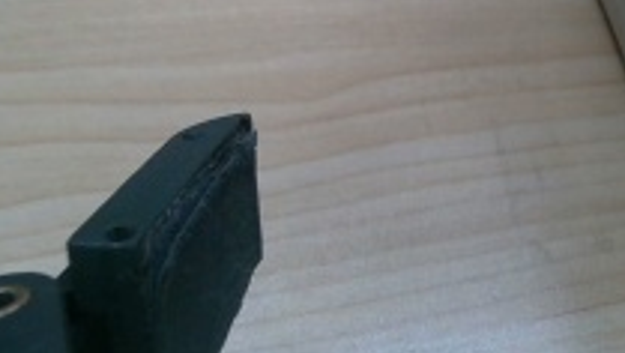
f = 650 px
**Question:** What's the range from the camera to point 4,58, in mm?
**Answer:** 201 millimetres

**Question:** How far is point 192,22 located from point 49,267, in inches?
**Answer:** 3.2 inches

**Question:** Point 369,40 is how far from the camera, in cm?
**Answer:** 19.6 centimetres

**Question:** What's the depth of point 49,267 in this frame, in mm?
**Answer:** 167 millimetres

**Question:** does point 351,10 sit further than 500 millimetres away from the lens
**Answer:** nope

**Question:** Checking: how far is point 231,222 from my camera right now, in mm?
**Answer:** 93 millimetres

